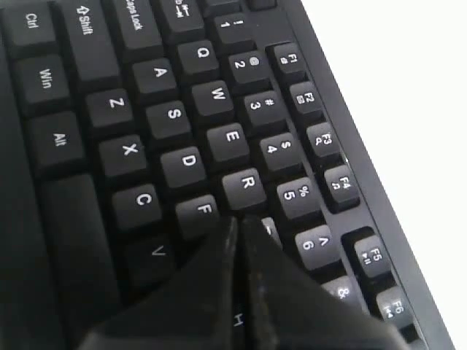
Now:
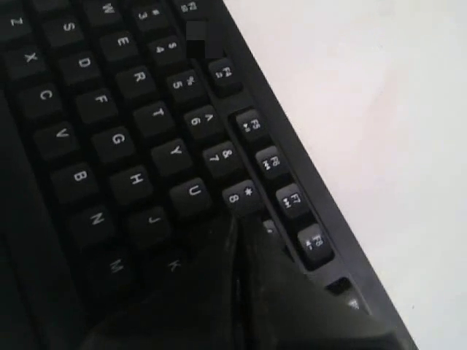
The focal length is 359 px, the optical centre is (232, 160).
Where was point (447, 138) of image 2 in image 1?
out of view
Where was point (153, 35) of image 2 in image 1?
[263, 132]
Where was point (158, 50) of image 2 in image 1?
[269, 152]
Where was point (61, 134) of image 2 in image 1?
[157, 253]
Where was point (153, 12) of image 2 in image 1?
[265, 104]
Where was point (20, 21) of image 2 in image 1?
[119, 105]
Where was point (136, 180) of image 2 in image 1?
[238, 321]
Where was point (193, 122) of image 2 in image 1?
[305, 247]
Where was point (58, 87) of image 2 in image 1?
[156, 190]
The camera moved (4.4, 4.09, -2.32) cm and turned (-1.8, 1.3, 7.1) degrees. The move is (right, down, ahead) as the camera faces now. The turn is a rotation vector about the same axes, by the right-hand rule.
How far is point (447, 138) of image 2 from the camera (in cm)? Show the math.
Match in image 1: out of view, so can't triangulate
Depth: about 21.0 cm
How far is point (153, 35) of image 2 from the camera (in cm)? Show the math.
Match in image 1: (263, 132)
Lens distortion: small
Corrected for the turn = (263, 132) rotated by (1.8, -1.3, -7.1) degrees = (251, 118)
Parallax in x = 251 - 153 = 98 px
Pixels from centre = 251 - 232 = 19 px
Depth = (focal length * move right - pixels from centre * move ahead) / parallax = (359 * 4.4 - 19 * (-2.32)) / 98 = (1579.6 - (-44.08)) / 98 = 1623.68 / 98 = 16.6 cm
